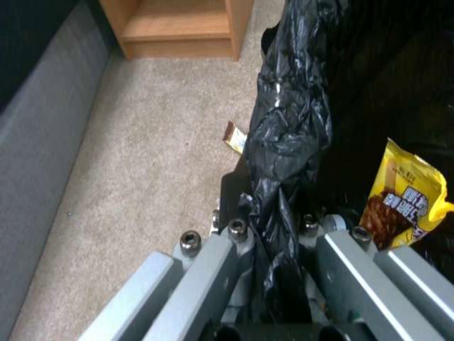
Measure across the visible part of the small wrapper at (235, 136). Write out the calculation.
Real size ~ 4.2 cm
Opposite edges: (228, 145), (241, 131)
Apparent size = sqrt((241 - 228)**2 + (145 - 131)**2) = 19 px
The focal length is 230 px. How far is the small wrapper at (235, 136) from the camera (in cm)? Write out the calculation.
Depth = focal length * real size / apparent size = 230 * 4.2 / 19 = 50.8 cm
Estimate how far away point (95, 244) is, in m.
0.508
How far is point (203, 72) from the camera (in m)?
0.696
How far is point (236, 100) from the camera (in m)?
0.623
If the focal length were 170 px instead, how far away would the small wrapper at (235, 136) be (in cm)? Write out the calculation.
Depth = focal length * real size / apparent size = 170 * 4.2 / 19 = 37.6 cm
